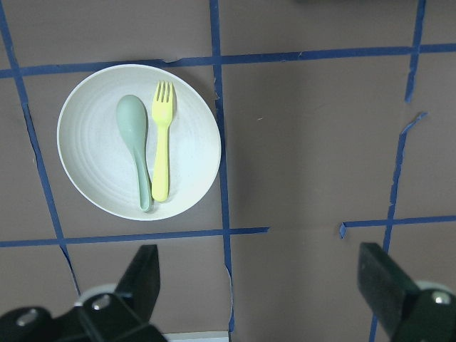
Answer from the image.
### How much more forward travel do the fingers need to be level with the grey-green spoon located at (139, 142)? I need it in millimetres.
260 millimetres

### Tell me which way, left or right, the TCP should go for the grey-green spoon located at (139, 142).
left

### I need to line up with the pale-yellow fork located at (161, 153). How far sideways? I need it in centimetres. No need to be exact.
11 centimetres left

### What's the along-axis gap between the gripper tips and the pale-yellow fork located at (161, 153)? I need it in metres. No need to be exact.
0.27 metres

